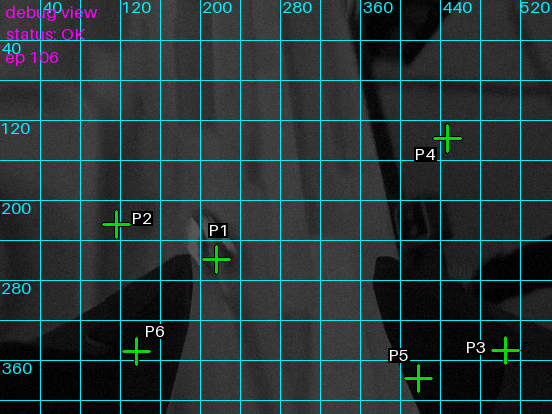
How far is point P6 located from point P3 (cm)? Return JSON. {"result_cm": 6.3}
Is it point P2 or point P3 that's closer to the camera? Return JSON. {"result": "point P3"}
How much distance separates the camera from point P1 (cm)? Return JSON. {"result_cm": 34.4}
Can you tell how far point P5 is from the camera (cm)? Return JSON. {"result_cm": 8.6}
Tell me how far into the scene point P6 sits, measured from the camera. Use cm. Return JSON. {"result_cm": 6.6}
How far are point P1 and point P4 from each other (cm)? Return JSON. {"result_cm": 154.1}
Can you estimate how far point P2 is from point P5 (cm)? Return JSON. {"result_cm": 31.0}
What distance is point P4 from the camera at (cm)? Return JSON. {"result_cm": 162.3}
